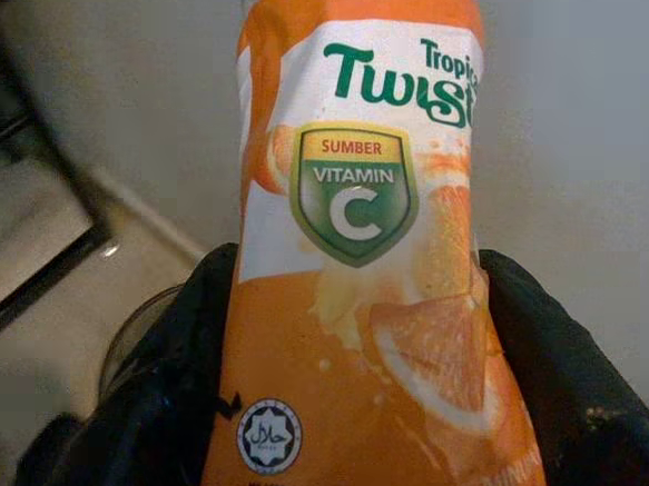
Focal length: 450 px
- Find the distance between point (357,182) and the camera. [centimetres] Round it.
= 7
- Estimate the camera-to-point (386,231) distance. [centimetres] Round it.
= 7
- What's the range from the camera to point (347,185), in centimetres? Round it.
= 7
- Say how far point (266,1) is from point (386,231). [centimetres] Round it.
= 5
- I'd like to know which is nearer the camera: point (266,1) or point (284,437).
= point (284,437)
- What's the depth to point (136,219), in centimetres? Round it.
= 81
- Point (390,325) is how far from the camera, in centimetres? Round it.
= 6
